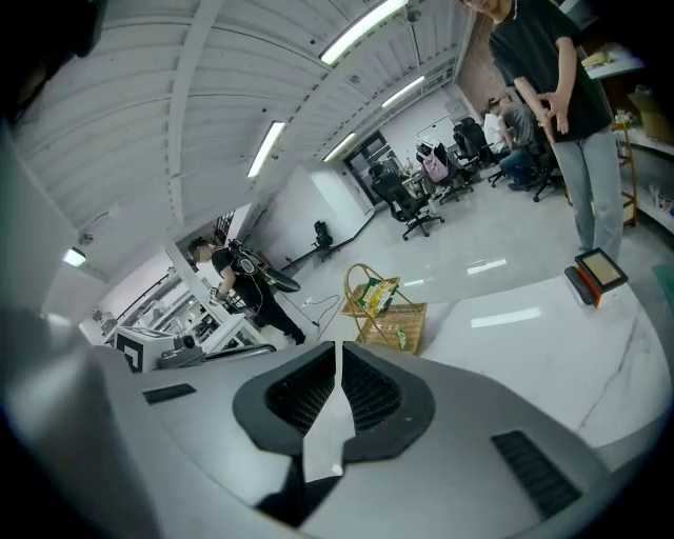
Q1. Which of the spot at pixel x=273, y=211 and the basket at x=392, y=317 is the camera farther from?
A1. the spot at pixel x=273, y=211

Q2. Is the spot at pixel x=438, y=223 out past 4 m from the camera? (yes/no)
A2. no

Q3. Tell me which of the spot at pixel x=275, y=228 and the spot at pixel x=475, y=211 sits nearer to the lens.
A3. the spot at pixel x=475, y=211

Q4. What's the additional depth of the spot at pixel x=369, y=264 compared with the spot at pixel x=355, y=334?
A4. 1.12 m

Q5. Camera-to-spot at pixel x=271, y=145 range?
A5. 2.01 m

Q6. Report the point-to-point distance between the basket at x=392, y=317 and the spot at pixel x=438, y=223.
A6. 2.08 m

